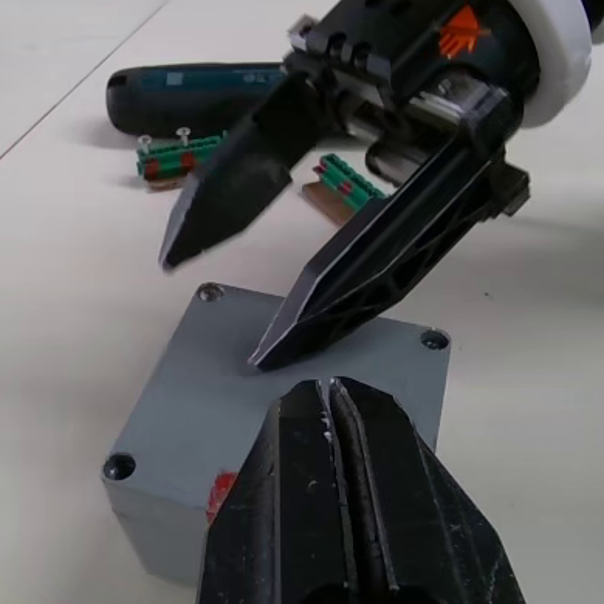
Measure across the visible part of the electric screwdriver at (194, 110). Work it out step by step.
Actual size ≈ 3.7 cm
Edges: (193, 63), (195, 136)
Apparent size = √((195 − 193)² + (136 − 63)²) = 73 px
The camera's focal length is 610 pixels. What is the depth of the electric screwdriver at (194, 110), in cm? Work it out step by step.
Distance = focal length × actual size ÷ apparent size = 610 × 3.7 ÷ 73 = 30.9 cm
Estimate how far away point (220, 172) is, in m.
0.181
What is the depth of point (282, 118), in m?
0.187
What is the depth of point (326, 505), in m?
0.063
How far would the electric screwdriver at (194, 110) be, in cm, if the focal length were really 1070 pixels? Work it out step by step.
Distance = focal length × actual size ÷ apparent size = 1070 × 3.7 ÷ 73 = 54.2 cm
